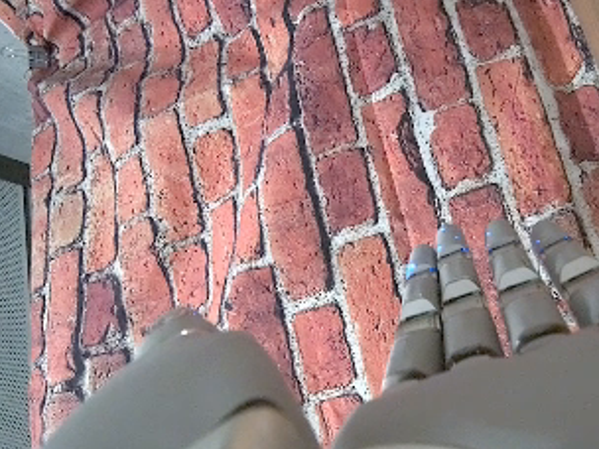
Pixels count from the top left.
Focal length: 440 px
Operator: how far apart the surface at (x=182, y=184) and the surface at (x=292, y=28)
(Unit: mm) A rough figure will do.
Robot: 248
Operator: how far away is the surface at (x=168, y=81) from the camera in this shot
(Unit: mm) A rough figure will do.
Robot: 753
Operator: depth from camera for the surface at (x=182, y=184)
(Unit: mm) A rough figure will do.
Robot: 673
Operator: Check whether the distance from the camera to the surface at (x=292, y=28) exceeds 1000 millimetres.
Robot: No.
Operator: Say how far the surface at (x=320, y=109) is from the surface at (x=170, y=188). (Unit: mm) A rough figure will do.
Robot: 255
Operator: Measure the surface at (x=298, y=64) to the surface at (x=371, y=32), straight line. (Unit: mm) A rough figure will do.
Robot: 97
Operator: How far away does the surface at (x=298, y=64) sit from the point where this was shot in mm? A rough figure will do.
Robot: 574
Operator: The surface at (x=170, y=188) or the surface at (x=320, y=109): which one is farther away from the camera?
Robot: surface at (x=170, y=188)
